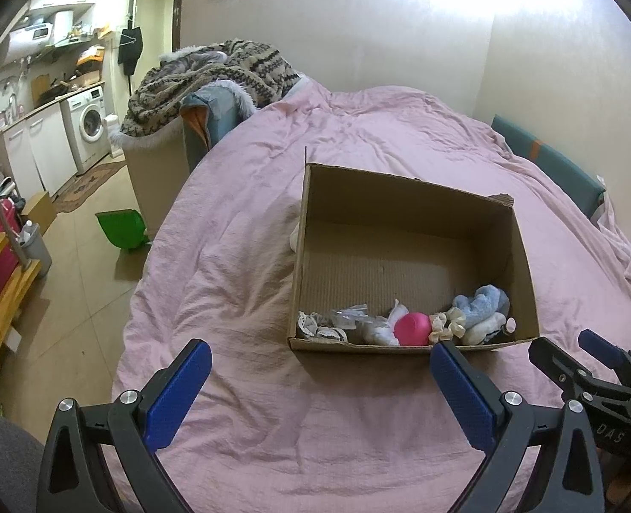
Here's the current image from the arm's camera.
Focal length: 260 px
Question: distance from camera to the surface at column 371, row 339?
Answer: 10.8 inches

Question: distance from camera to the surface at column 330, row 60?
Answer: 52.6 inches

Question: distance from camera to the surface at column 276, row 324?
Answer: 11.6 inches

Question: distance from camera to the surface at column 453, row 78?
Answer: 53.6 inches

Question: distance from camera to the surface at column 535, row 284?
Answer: 14.8 inches

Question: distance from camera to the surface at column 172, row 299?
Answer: 12.3 inches

